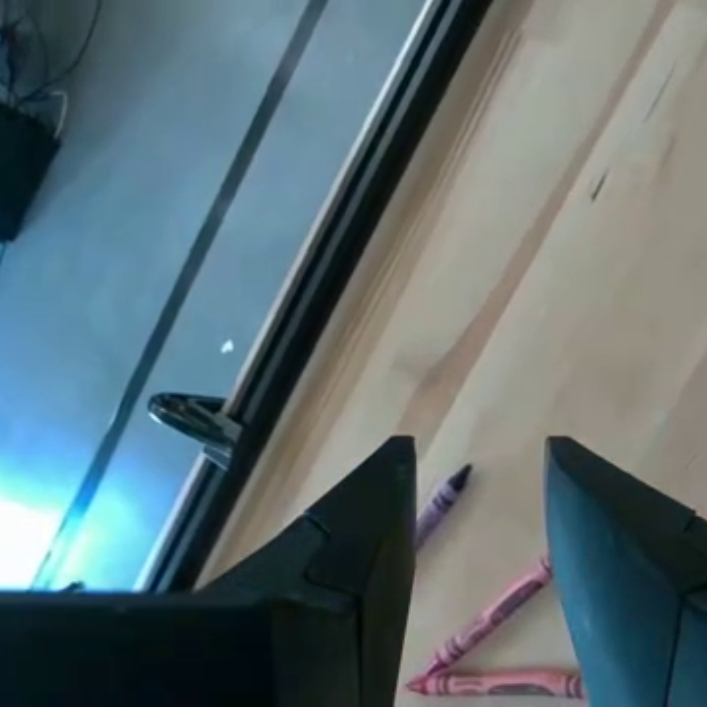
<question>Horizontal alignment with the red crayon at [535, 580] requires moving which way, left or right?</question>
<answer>Right.</answer>
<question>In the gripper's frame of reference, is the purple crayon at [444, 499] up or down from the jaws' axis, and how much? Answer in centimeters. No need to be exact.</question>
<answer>Down 11 cm.</answer>
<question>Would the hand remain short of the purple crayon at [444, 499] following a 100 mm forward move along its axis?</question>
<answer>Yes.</answer>
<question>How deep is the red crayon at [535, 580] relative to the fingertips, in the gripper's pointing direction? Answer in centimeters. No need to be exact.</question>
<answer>About 12 cm.</answer>
